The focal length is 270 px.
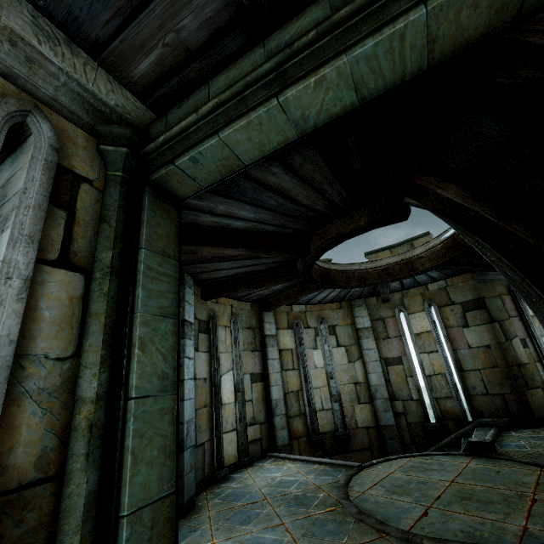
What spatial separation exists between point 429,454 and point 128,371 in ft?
21.5

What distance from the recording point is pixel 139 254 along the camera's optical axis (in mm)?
2188

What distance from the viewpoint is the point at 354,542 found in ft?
10.3

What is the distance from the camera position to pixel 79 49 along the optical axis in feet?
6.95

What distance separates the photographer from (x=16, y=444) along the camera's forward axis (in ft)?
4.41

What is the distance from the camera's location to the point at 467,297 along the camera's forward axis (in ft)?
26.7

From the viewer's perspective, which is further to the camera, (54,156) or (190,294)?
(190,294)

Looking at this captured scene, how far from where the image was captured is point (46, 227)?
5.68 feet

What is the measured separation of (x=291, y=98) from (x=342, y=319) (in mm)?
8581

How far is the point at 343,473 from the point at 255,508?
194 cm

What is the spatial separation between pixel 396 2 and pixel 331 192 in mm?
2298

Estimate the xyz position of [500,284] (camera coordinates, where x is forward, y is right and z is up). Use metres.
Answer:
(8.23, 6.91, -0.37)

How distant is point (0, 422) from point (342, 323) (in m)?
9.15

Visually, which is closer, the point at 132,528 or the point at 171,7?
the point at 132,528

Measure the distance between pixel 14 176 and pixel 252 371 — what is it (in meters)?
6.93

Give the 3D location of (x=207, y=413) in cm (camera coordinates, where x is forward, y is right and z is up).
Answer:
(594, -140, -309)

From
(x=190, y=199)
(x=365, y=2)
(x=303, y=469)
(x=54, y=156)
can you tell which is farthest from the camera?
(x=303, y=469)

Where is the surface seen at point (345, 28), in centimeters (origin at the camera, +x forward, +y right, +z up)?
(163, 44, 146)

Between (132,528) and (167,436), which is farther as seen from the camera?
(167,436)

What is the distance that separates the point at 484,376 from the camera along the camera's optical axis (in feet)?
24.7

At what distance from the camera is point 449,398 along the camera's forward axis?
26.0 feet

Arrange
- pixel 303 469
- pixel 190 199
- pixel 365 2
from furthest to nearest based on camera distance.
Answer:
pixel 303 469 > pixel 190 199 > pixel 365 2

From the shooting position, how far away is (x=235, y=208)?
3889 millimetres
